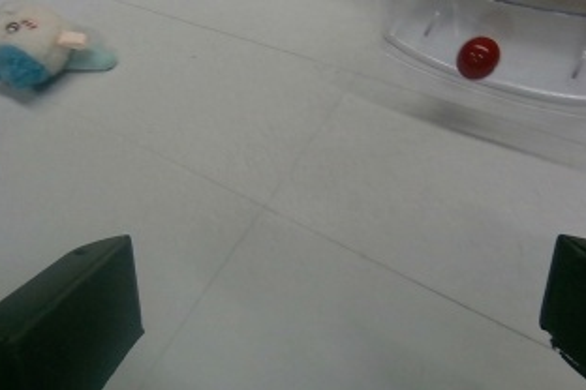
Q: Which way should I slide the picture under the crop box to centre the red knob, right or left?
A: Left
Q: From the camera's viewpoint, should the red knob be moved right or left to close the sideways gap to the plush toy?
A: Left
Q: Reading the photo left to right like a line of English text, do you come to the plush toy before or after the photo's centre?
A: Before
